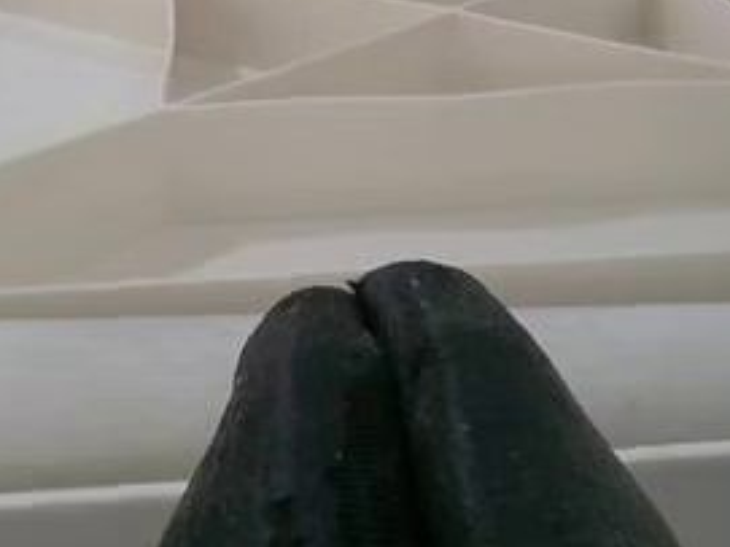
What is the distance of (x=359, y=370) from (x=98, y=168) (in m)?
0.161

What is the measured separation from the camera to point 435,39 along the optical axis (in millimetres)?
280

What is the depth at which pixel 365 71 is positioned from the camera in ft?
0.895

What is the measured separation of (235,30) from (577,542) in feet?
0.888

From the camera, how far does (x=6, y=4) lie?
0.350 m

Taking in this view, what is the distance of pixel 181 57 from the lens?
324 millimetres

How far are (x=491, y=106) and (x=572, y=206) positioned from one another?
35 mm

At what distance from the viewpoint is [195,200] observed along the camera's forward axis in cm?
24.0

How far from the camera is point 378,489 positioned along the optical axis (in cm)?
6.9

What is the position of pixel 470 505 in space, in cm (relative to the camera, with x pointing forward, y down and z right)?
(6.7, 1.4, 0.6)

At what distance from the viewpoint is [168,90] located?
30.0cm

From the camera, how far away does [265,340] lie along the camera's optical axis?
0.088 metres

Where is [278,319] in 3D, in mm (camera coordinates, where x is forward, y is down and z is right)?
(91, 4, -7)

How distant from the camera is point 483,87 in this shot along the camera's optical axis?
28.6 cm

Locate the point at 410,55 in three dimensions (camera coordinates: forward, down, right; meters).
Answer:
(0.279, -0.056, 0.012)

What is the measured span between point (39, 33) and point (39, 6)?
0.036ft
